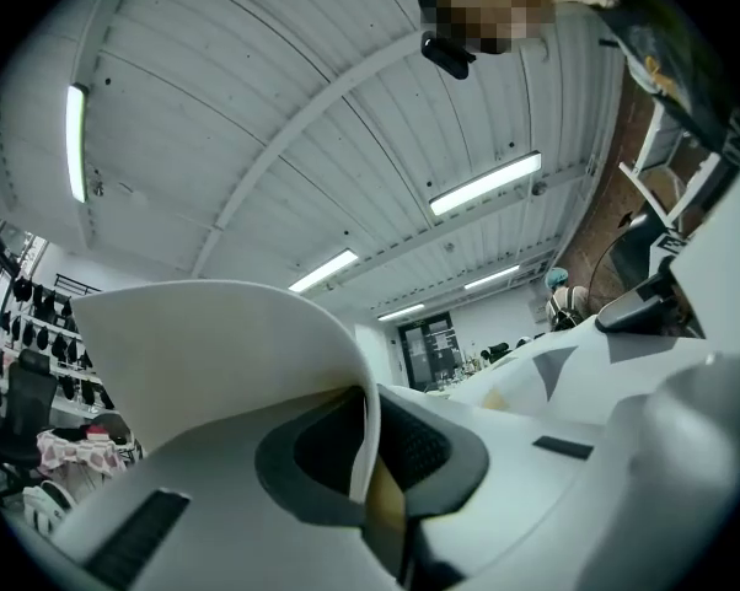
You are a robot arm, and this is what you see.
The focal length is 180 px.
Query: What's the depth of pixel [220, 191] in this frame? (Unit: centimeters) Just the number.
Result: 145.6
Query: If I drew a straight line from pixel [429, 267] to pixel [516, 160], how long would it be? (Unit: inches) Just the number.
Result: 98.7
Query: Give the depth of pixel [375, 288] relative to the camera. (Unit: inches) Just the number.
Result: 162.8
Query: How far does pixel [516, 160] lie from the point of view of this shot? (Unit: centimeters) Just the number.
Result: 121.7
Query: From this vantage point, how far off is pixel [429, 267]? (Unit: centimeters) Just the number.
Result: 362.8
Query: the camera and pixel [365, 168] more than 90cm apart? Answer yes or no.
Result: Yes.
